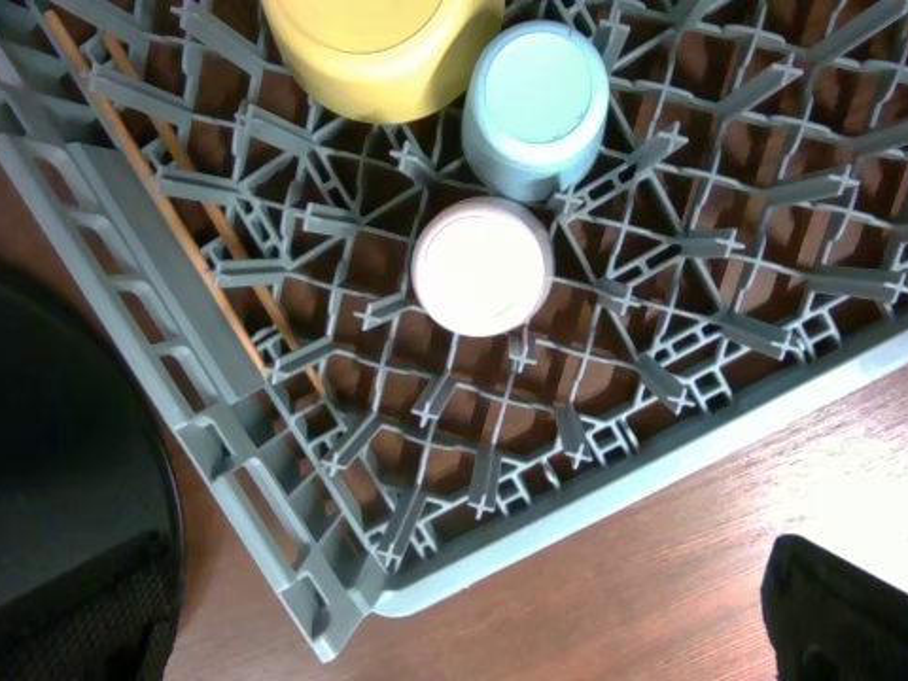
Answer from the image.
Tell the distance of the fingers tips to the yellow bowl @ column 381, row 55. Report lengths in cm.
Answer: 23.9 centimeters
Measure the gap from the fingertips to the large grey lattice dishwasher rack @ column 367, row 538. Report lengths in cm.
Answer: 31.2 centimeters
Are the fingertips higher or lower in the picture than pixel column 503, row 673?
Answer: higher
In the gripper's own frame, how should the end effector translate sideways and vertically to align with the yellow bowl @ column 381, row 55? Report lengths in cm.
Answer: 4.0 centimeters to the left; 7.3 centimeters up
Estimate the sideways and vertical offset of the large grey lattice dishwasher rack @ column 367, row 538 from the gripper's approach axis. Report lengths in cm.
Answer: 6.5 centimeters to the left; 20.4 centimeters down
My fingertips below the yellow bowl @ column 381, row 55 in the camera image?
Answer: yes
